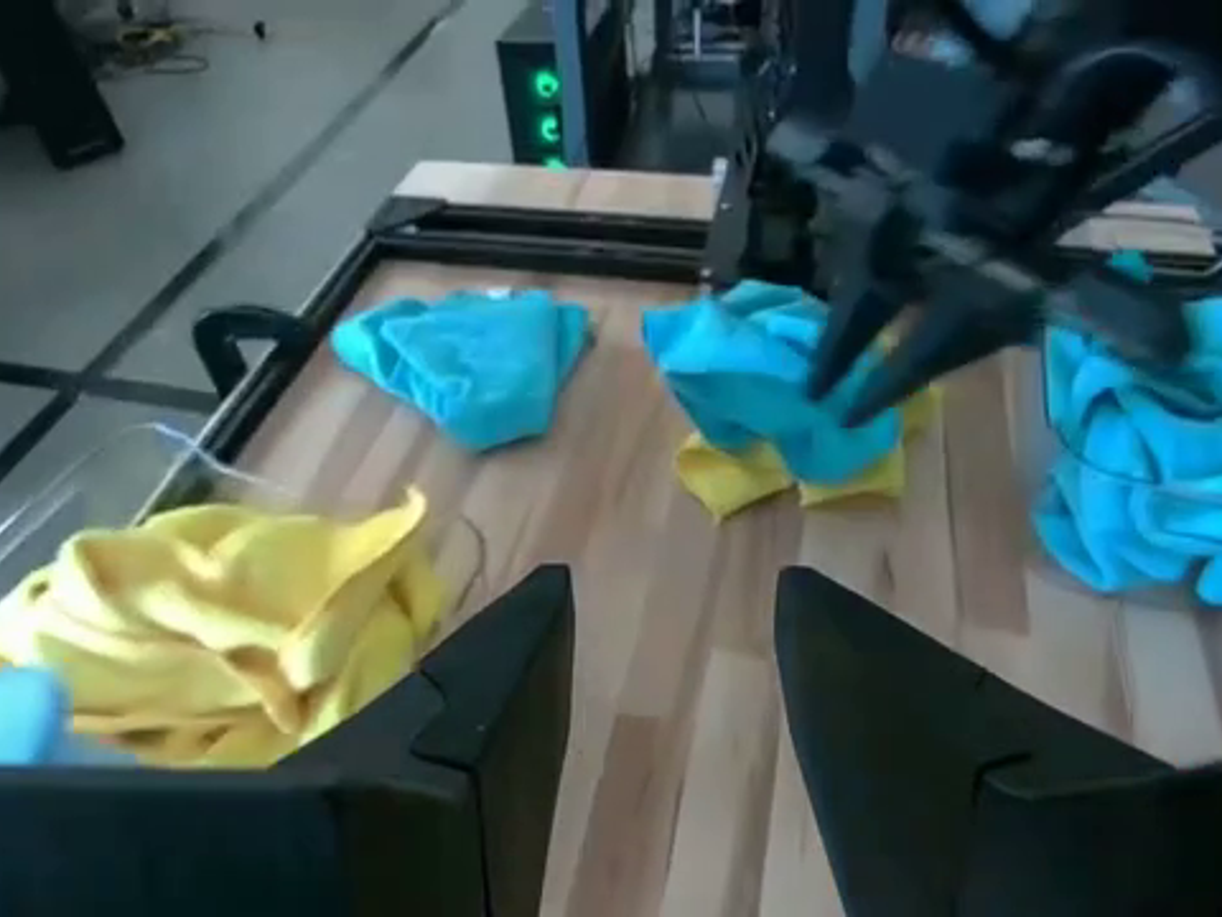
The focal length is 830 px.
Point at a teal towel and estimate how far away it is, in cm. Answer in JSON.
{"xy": [469, 355], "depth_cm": 61.4}
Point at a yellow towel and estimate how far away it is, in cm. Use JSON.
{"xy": [227, 622], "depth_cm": 36.8}
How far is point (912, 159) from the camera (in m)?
0.274
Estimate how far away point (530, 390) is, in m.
0.593
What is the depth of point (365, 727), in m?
0.065
